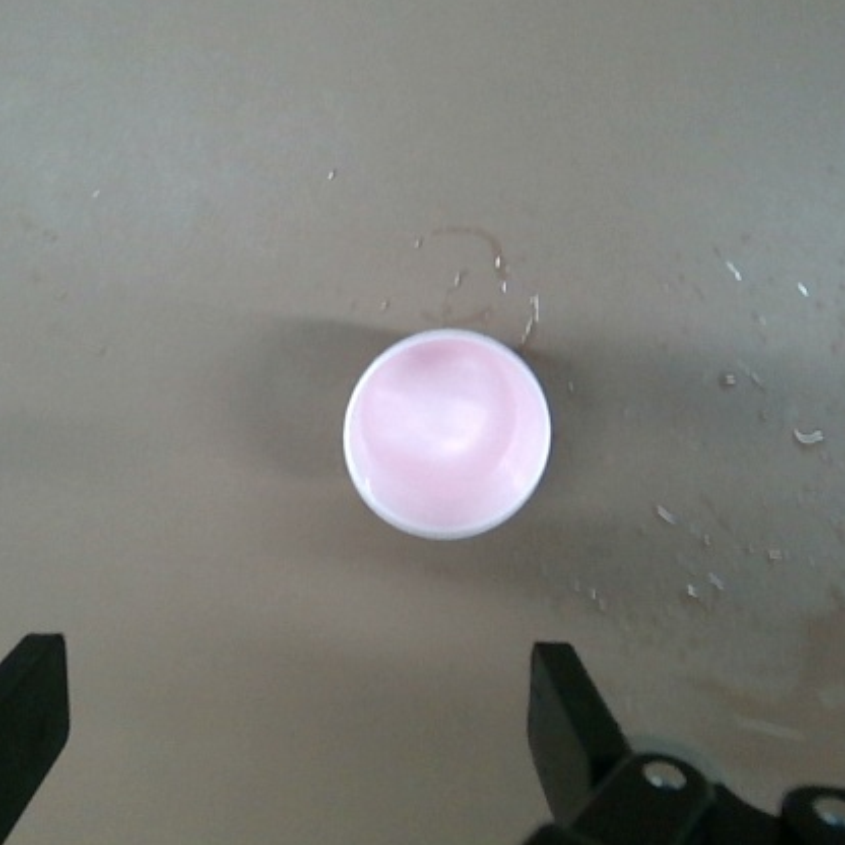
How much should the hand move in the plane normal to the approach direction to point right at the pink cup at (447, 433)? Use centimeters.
right by 5.2 and up by 2.7

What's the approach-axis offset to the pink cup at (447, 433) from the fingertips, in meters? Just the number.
0.176

